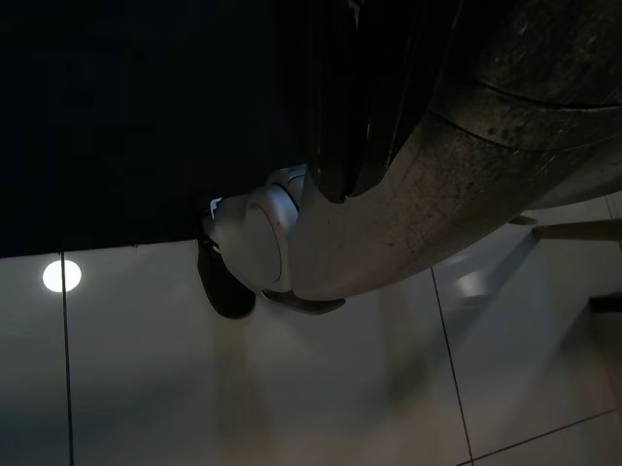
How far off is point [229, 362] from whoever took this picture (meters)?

0.534 meters, roughly.

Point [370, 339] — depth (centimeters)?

61.7 centimeters or so.

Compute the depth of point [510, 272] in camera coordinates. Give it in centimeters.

Its depth is about 75.6 centimeters.

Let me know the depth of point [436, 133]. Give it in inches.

That's 4.1 inches.

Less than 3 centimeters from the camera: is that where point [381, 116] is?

Nope.

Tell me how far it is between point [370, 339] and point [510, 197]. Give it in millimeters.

I get 527 millimeters.

